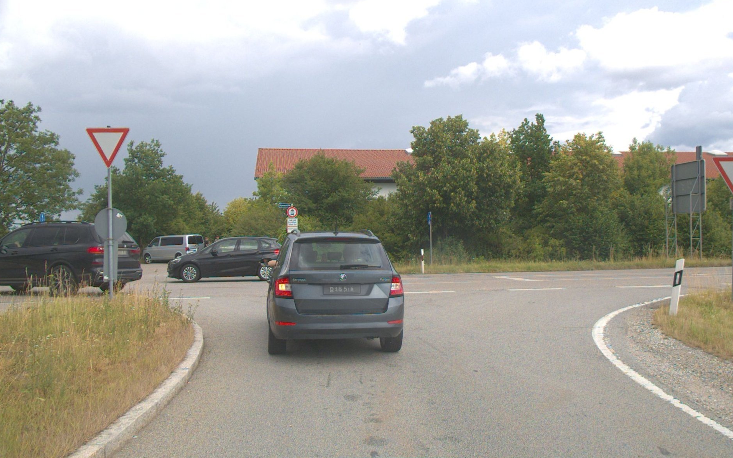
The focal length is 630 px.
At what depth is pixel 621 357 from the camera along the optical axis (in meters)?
7.63

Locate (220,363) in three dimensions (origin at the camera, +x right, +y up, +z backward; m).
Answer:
(-1.66, -1.46, -7.19)

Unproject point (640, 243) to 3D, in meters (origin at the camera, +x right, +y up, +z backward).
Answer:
(16.06, -0.81, -36.56)

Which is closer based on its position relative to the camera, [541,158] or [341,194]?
[341,194]

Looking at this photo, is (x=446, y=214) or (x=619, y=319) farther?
(x=446, y=214)

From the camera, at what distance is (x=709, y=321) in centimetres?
984

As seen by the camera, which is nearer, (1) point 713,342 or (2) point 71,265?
(1) point 713,342

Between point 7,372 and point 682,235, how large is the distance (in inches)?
1518

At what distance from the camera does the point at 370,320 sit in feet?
22.9

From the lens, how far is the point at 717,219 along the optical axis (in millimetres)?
37265

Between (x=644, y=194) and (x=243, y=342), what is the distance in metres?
34.5

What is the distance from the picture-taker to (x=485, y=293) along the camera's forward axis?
14.9 meters

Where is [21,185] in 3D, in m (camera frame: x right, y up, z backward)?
(-17.63, 2.15, -32.27)

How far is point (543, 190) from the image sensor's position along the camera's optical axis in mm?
43941

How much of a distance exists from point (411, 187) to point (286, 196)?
992cm

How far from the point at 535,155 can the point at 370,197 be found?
38.3 ft

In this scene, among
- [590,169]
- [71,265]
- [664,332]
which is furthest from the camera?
[590,169]

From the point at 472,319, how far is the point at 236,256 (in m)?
13.5

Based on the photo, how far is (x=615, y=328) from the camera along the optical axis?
31.5 ft

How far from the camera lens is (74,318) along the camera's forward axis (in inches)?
343

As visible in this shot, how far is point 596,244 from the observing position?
35504 millimetres

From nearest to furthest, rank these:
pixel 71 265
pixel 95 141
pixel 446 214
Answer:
pixel 95 141 < pixel 71 265 < pixel 446 214

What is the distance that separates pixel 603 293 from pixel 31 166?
28734 millimetres
